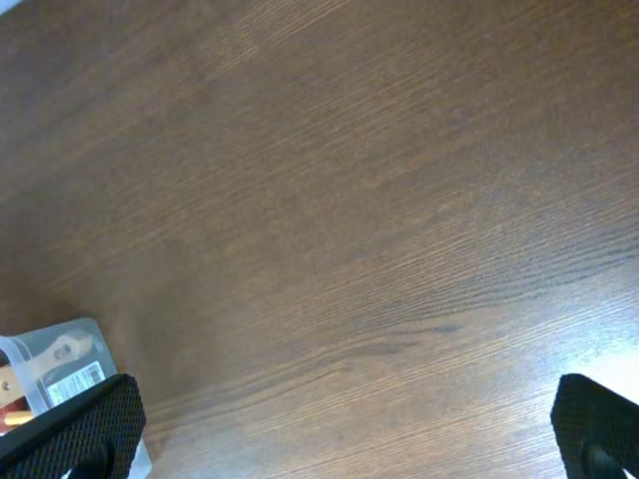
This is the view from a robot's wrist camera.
Compared with the jaws, the container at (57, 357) is off to the left.
Depth-wise, along the approach, the container lies in front of the fingers by 20.1 cm.
